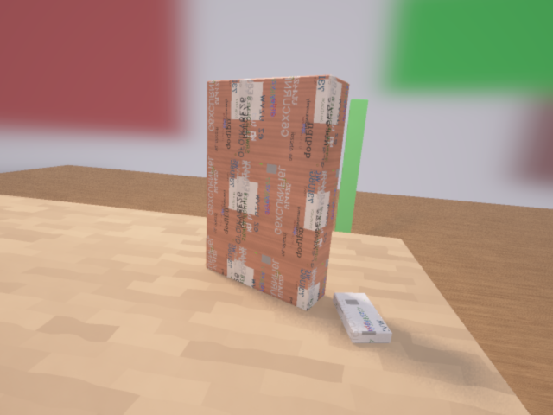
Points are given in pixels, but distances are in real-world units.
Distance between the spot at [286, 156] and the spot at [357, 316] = 13 centimeters
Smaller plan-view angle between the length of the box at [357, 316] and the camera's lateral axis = 86°
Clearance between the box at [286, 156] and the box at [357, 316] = 1 centimeter
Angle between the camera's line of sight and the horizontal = 14°
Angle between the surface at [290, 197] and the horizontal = 90°
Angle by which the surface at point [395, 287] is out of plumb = 90°
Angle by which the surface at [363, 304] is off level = 0°
